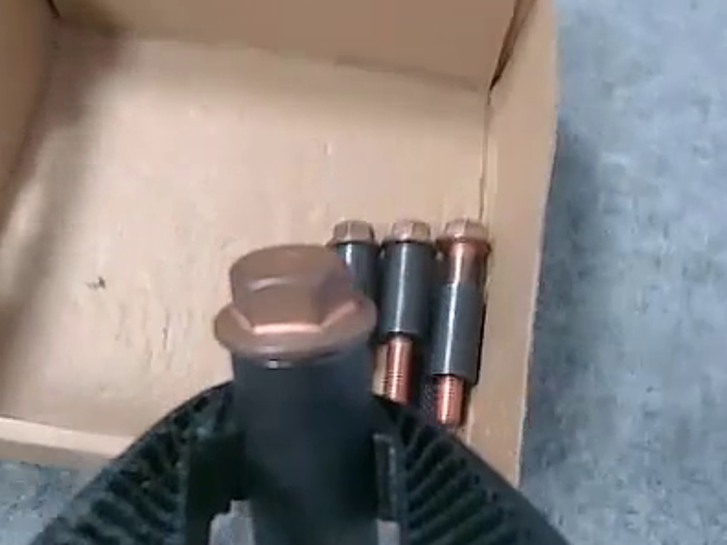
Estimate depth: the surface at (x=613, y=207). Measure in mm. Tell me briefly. The range from the camera to the surface at (x=613, y=207) is 321 mm.
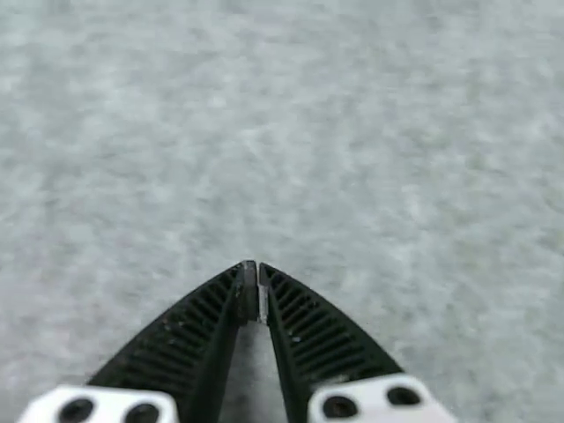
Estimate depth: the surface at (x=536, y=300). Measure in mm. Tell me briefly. The range from the camera to the surface at (x=536, y=300) is 136 mm.
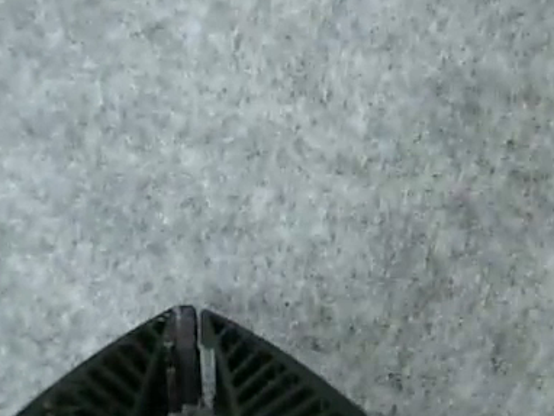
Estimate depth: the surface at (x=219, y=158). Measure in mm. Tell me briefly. The range from the camera to the surface at (x=219, y=158) is 134 mm.
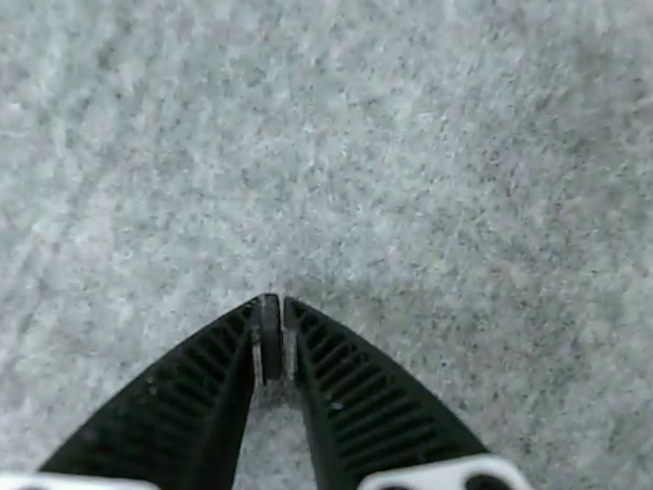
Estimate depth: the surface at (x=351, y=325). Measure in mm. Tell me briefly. The range from the camera to the surface at (x=351, y=325) is 132 mm.
